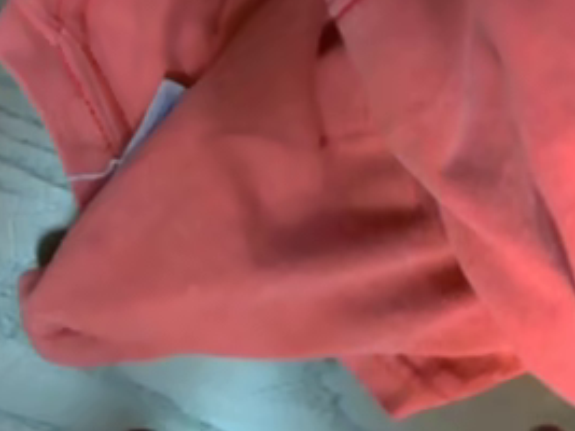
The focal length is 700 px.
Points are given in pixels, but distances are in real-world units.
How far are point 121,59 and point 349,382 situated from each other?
0.130 m

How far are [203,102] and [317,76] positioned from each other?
0.108ft

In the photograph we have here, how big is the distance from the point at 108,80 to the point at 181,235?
49 millimetres

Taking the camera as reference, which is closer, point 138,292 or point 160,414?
point 138,292

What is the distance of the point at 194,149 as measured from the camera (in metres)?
0.198

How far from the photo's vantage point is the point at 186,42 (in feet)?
0.660

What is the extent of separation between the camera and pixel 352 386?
245mm

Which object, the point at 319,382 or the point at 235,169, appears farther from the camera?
the point at 319,382

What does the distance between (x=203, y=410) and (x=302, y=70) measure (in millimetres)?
121

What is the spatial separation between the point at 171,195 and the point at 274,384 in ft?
0.267

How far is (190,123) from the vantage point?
19.9 centimetres

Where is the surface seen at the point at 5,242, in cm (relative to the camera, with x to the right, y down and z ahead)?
(-8.4, 0.8, 21.6)

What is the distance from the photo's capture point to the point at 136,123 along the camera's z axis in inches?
8.15

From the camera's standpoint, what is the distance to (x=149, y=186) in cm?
20.0

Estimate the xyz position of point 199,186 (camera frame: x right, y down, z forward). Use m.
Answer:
(-0.024, -0.008, 0.198)

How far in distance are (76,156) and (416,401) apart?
0.453 feet

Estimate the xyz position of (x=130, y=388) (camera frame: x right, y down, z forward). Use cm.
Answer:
(-5.1, 5.7, 23.6)

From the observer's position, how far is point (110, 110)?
20.5 cm

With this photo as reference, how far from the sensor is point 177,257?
0.201 m

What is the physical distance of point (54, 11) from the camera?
19.7 cm
